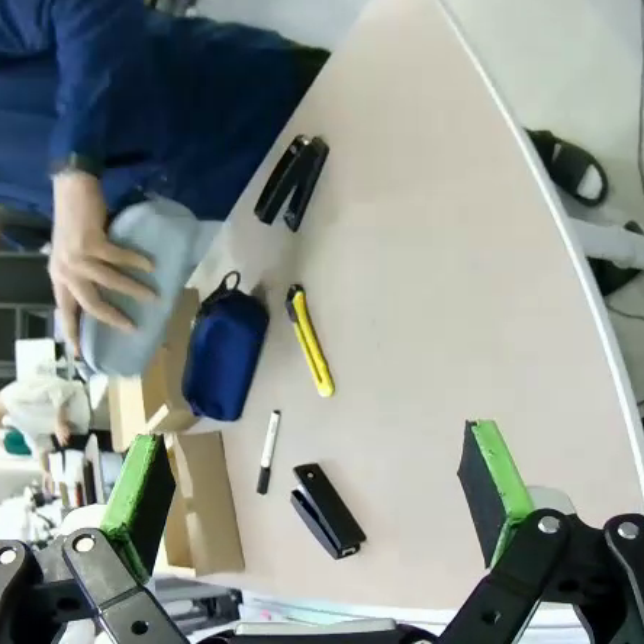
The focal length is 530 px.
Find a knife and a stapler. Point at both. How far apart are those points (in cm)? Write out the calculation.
Knife: pixel (309, 343), depth ≈ 61.0 cm
Stapler: pixel (328, 509), depth ≈ 54.7 cm
Offset across the image ≈ 18.1 cm
Depth offset = 61.0 - 54.7 = 6.3 cm
Total distance = √(offset across the image² + depth offset²) = √(18.1² + 6.3²) = 19.2 cm
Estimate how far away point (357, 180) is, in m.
0.54
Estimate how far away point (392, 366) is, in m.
0.49
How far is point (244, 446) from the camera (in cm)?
79.7
